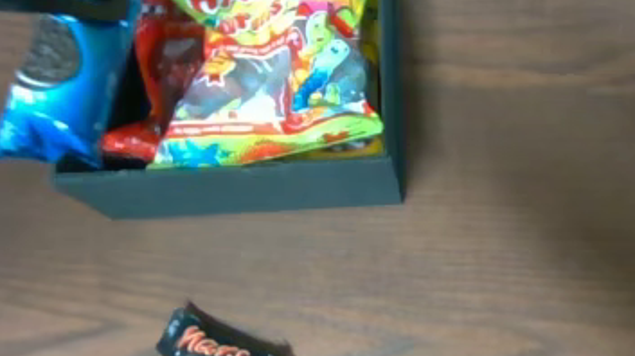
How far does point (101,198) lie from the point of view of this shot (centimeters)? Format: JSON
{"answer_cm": 37.9}
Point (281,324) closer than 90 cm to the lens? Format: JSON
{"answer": true}
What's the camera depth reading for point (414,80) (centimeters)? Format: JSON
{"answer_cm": 42.2}
